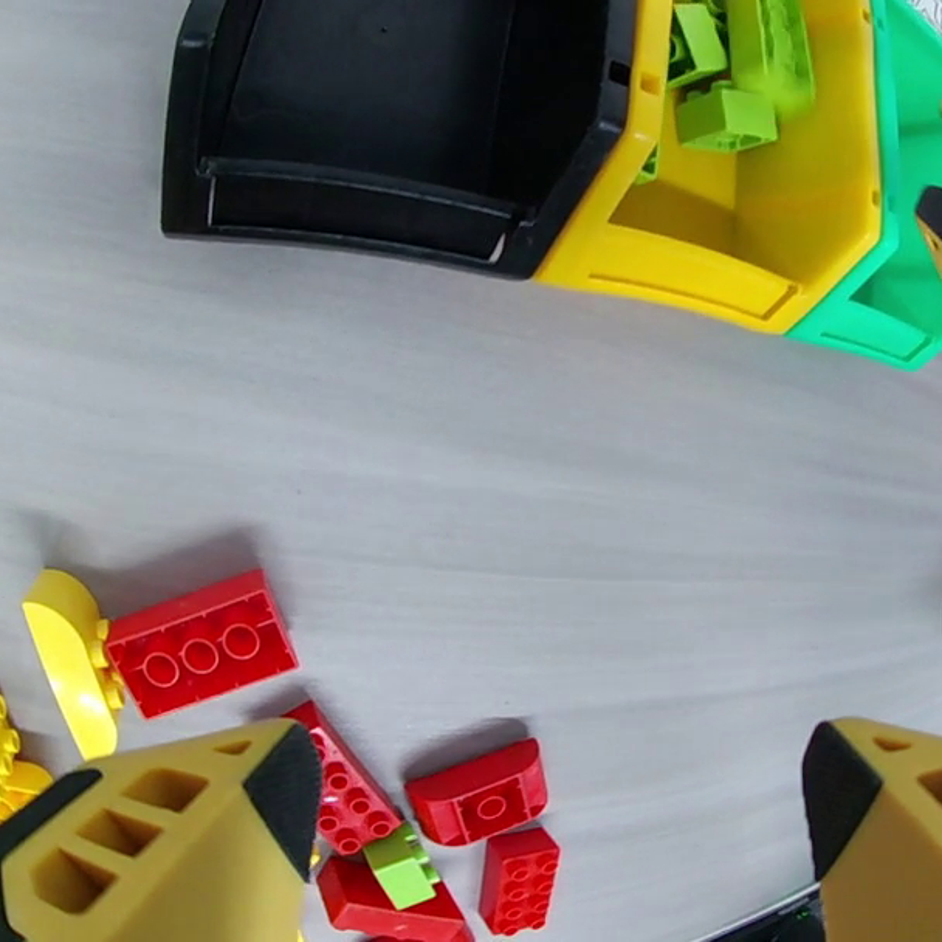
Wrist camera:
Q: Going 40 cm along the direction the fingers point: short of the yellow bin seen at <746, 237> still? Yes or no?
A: No.
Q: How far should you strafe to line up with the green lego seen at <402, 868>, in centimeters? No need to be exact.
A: 6 cm left.
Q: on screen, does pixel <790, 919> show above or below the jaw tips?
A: Below.
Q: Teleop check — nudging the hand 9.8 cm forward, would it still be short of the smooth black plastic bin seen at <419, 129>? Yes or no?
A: Yes.
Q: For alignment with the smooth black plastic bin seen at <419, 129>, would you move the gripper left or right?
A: Left.
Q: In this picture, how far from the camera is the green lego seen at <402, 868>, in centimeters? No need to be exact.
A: About 22 cm.
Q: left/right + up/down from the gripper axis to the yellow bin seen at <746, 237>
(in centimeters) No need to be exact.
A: 9 cm right, 5 cm up.
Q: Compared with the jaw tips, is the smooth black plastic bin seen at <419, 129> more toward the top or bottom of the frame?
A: Top.
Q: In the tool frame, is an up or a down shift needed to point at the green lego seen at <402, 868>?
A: Down.
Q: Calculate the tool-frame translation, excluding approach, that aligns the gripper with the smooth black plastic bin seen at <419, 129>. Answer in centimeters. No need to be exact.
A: 5 cm left, 9 cm up.
